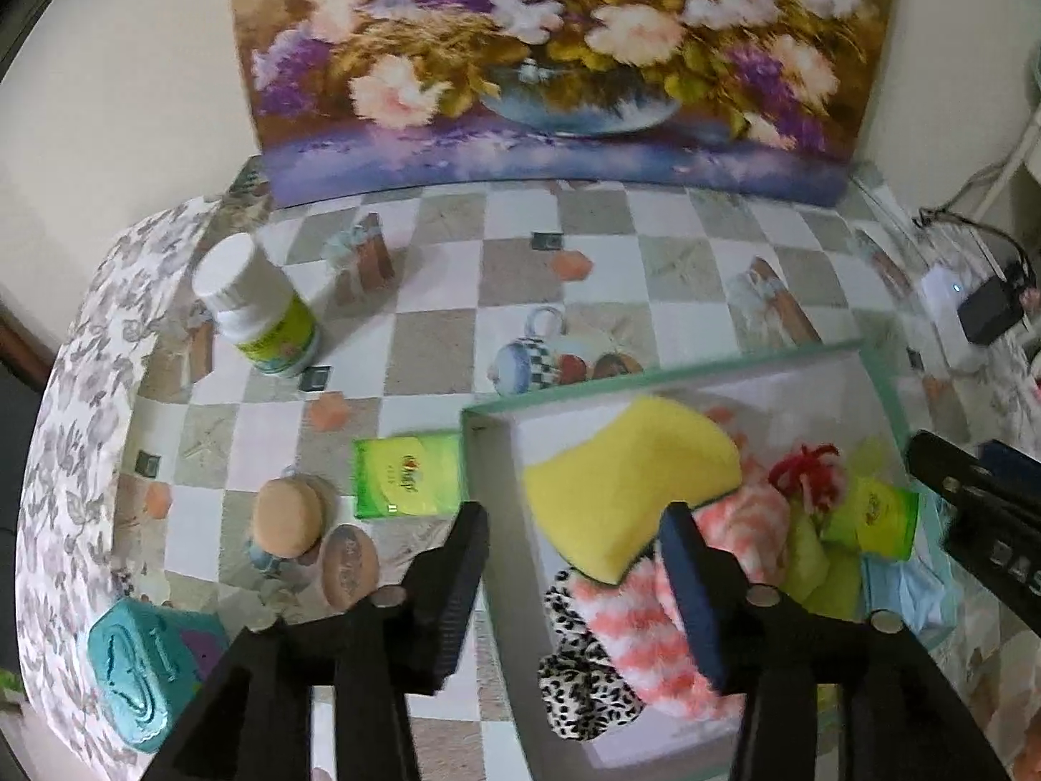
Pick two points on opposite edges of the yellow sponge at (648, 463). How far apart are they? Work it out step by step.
Actual span ≈ 9.9 cm
Edge pixels: (551, 542), (706, 417)
Span in pixels = √((706 - 551)² + (542 - 417)²) = 199 px
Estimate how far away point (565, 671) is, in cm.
17.8
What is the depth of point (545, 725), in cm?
19.1
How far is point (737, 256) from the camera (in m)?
0.335
